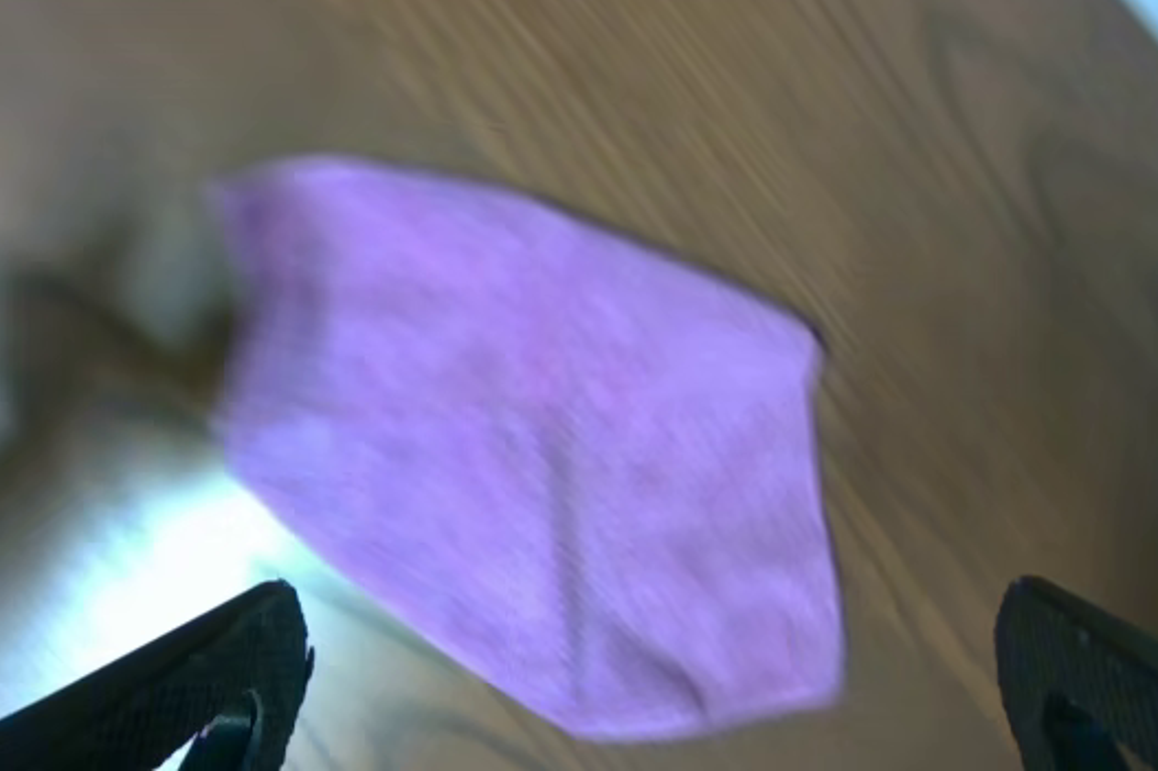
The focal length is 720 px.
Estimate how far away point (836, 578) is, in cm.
37.9
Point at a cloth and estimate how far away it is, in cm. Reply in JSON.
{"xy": [517, 429], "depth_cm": 36.6}
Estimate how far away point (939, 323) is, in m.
0.390
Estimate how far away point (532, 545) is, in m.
0.365
